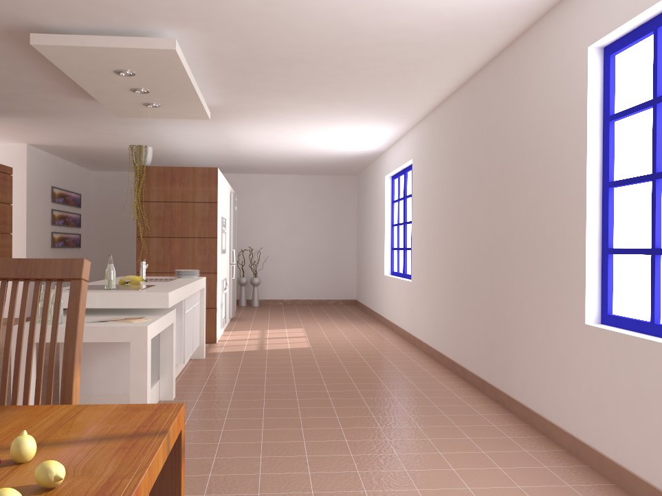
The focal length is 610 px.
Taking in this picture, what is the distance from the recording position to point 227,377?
5099 mm

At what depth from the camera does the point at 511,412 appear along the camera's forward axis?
409 centimetres

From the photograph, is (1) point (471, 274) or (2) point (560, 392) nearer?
(2) point (560, 392)

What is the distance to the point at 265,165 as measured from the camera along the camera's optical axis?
34.3 feet

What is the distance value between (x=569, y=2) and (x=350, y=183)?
8.50 meters

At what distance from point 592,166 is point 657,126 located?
461 mm

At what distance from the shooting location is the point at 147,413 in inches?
50.7

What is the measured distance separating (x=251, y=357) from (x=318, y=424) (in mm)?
2375

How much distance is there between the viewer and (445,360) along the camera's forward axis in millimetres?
5671

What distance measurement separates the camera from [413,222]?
7047 mm

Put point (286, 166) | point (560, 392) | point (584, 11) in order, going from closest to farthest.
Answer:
point (584, 11) → point (560, 392) → point (286, 166)

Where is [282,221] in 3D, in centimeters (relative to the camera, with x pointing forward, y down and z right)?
(1169, -51, -94)

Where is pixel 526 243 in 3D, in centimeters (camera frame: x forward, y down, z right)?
(391, -3, 125)

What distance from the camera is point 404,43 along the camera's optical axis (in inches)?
165

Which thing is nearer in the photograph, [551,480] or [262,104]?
[551,480]

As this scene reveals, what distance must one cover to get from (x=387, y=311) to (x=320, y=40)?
5.09 metres

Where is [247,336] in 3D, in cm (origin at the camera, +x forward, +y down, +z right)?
(743, 109, -102)

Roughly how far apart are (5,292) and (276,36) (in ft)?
9.63

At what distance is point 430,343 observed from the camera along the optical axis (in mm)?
6237

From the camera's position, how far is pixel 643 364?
2669 mm

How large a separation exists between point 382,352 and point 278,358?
3.77ft

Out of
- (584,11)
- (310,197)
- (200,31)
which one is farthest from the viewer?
(310,197)

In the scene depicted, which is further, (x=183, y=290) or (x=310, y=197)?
(x=310, y=197)
